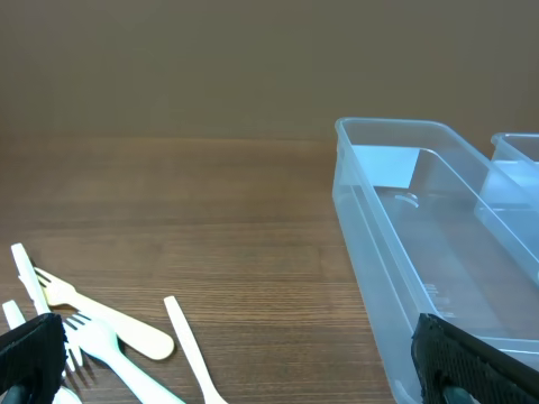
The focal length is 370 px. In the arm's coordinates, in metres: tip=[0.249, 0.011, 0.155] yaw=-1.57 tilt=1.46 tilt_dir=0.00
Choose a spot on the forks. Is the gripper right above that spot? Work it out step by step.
Forks: at (94, 326)
Spot straight below the gripper: below the image
Offset right in the image ≈ -0.108 m
Offset up in the image ≈ 0.119 m
Image right, in the arm's axes = (cos(yaw), sin(yaw)) = (cos(-1.57), sin(-1.57)) = (0.001, -1.000)
Image up, in the arm's axes = (-sin(yaw), cos(yaw)) = (1.000, 0.001)
Move = offset right × image right + offset up × image up = -0.108 × (0.001, -1.000) + 0.119 × (1.000, 0.001) = (0.119, 0.108) m
Target = tip + move = (0.249, 0.011) + (0.119, 0.108) = (0.368, 0.119) m
Length of the move = √(0.119² + 0.108²) = 0.161 m
Lined up (within 0.02 m)? 0.161 ≥ 0.02, so no
